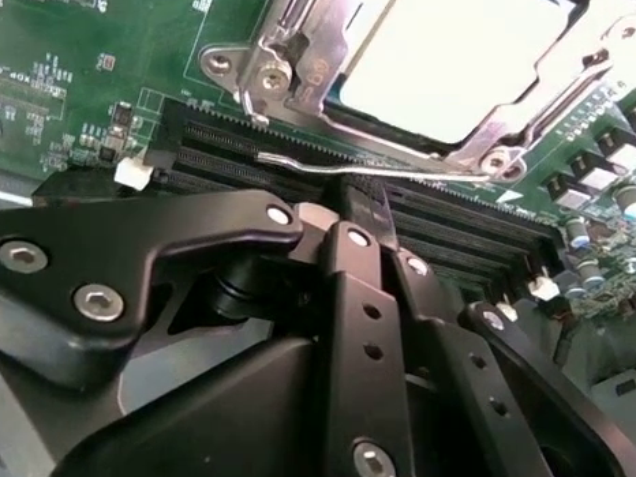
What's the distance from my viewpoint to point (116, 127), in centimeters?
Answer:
Estimated at 14.5 cm.
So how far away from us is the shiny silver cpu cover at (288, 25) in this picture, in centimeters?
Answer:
Depth: 11.7 cm.
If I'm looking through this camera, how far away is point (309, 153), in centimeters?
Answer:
The depth is 15.5 cm.
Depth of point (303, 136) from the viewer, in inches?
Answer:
Around 5.9 in.
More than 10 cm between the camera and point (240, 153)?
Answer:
yes
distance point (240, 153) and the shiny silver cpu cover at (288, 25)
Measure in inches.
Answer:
I'd say 1.6 in.
